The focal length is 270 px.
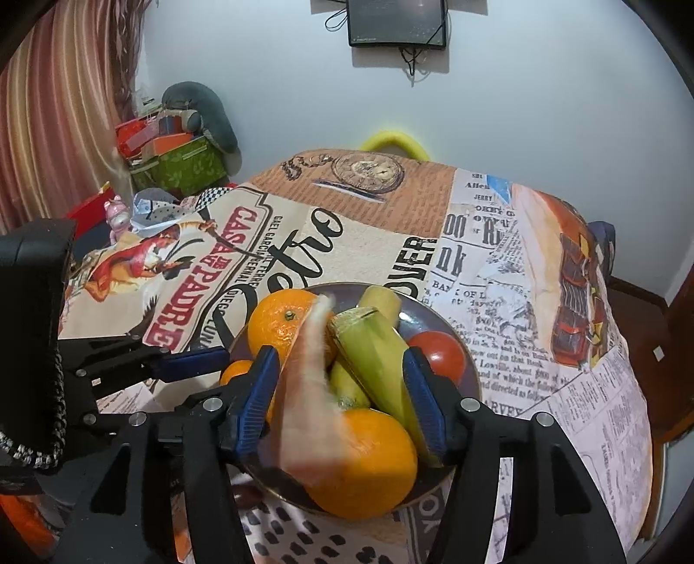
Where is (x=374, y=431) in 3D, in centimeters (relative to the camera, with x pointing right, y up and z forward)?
(1.7, -7.0, 11.6)

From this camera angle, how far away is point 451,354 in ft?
0.542

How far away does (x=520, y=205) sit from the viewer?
0.342 meters

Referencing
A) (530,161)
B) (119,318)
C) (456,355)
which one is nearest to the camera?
(456,355)

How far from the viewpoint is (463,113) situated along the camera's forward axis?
853 mm

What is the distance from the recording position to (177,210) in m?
0.588

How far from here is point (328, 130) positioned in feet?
3.656

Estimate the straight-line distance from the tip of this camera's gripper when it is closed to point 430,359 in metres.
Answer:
0.068

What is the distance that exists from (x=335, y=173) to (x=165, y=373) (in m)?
0.398

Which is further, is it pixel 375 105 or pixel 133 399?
pixel 375 105

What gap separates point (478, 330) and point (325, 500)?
0.639ft

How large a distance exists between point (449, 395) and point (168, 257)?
0.352 m

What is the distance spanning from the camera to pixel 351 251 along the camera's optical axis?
1.086 ft

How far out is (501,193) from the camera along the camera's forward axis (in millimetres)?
371

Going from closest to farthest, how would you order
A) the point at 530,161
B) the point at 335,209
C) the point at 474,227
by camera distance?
the point at 474,227 < the point at 335,209 < the point at 530,161

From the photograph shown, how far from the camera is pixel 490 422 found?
64mm

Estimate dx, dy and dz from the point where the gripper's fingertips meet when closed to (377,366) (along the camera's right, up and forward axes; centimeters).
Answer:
(1.9, -0.6, 0.8)

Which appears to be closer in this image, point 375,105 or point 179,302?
point 179,302

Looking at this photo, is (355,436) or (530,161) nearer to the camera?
(355,436)

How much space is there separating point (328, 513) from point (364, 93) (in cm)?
128.1

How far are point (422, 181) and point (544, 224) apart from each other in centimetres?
21.8

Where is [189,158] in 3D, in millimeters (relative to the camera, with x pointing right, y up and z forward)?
(-788, 676, 1134)

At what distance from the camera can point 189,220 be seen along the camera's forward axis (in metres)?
0.333

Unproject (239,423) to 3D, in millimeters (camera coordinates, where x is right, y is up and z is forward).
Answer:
(-30, -41, 70)

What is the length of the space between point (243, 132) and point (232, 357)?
1463 millimetres

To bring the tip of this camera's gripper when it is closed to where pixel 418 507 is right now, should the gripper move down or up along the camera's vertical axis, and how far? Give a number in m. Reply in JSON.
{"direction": "down", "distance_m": 0.108}

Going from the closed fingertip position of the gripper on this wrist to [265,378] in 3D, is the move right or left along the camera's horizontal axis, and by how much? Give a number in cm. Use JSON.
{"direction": "left", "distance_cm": 2.9}
